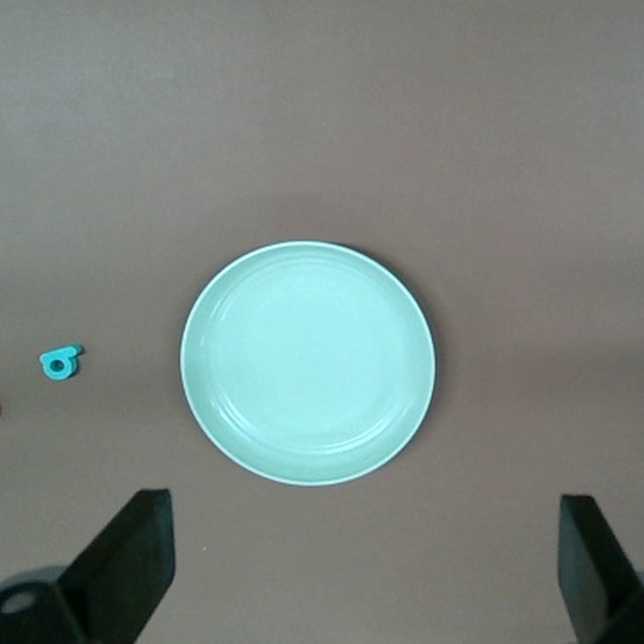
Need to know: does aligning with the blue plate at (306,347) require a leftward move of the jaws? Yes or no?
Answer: yes
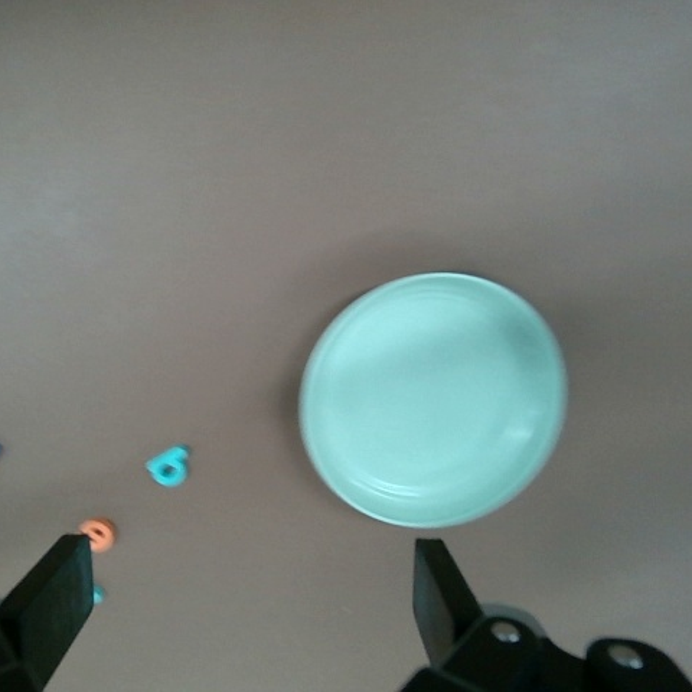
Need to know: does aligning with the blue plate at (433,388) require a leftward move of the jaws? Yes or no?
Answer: no
